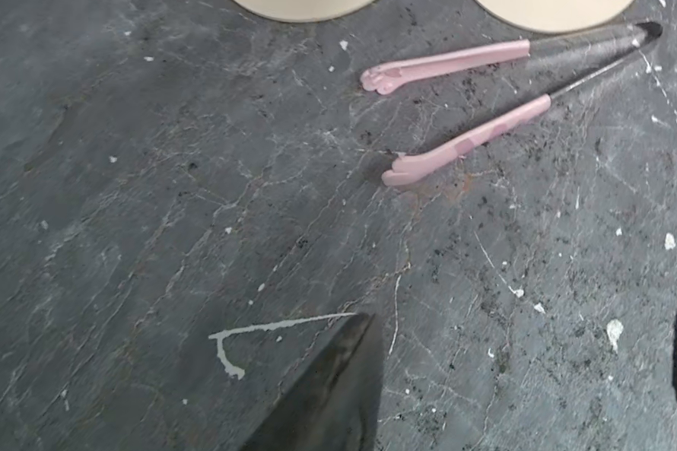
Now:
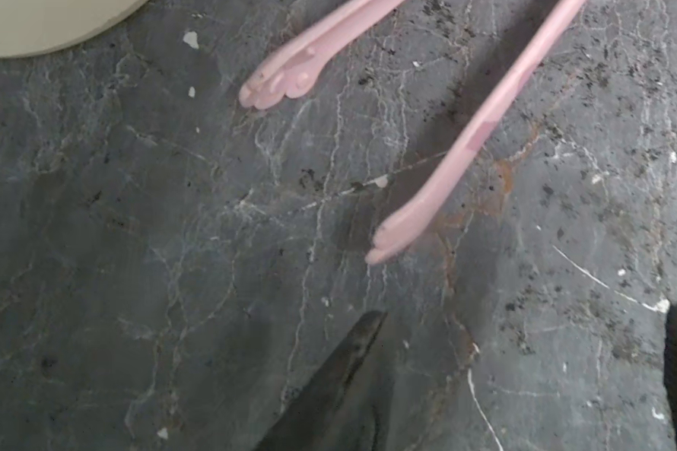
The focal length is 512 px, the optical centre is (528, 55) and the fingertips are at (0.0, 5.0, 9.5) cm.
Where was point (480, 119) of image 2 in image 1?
[466, 136]
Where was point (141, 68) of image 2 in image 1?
[313, 47]
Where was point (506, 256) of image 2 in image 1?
[447, 224]
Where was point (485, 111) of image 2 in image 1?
[470, 134]
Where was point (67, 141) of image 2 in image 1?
[261, 64]
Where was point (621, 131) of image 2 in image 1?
[536, 188]
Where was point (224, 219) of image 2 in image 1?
[315, 136]
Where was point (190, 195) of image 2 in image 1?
[305, 116]
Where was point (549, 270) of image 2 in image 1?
[466, 242]
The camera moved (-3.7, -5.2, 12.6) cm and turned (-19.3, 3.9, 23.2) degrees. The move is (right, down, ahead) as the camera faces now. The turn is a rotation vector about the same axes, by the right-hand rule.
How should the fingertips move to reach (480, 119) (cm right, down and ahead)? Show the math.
Match in image 1: (466, 136)
Lens distortion: small
Corrected for the turn = (466, 136) rotated by (19.3, -3.9, -23.2) degrees = (434, -8)
Shift in y = -8 - 119 = -127 px
Pixels from centre = -8 - 55 = -63 px
Depth = (focal length * move down - pixels from centre * move ahead) / shift = (512 * (-5.2) - (-63) * 12.6) / (-127) = (-2662.4 - (-793.8)) / (-127) = -1868.6 / (-127) = 14.7 cm
Right of the camera = (x - centre x) * depth / focal length = (480 - 528) * 14.7 / 512 = -1.4 cm
Down from the camera = (y - centre y) * depth / focal length = (119 - 55) * 14.7 / 512 = 1.8 cm
Offset = (right, down, depth) - fingertips = (-1.4, 1.8, 14.7) - (0.0, 5.0, 9.5) = (-1.4, -3.2, 5.2) cm
Between the fingers? no
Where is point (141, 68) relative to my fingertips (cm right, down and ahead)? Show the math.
Match in image 1: (313, 47)
Lens distortion: small
Corrected for the turn = (313, 47) rotated by (19.3, -3.9, -23.2) degrees = (243, -29)
Shift in x = 243 - 141 = 102 px
Pixels from centre = 243 - 528 = -285 px
Depth = (focal length * move right - pixels from centre * move ahead) / shift = (512 * (-3.7) - (-285) * 12.6) / 102 = (-1894.4 - (-3591)) / 102 = 1696.6 / 102 = 16.6 cm
Right of the camera = (x - centre x) * depth / focal length = (141 - 528) * 16.6 / 512 = -12.5 cm
Down from the camera = (y - centre y) * depth / focal length = (68 - 55) * 16.6 / 512 = 0.4 cm
Offset = (right, down, depth) - fingertips = (-12.5, 0.4, 16.6) - (0.0, 5.0, 9.5) = (-12.5, -4.6, 7.1) cm
Between the fingers? no
